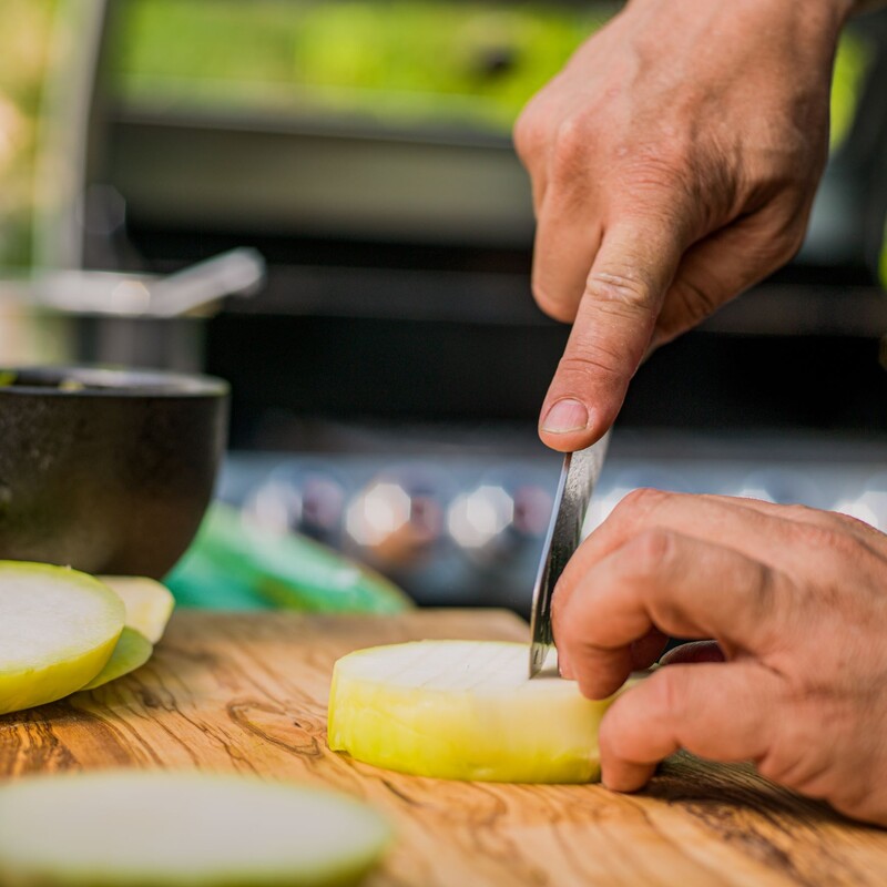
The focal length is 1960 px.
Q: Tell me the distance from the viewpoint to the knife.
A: I'd estimate 0.610 m.
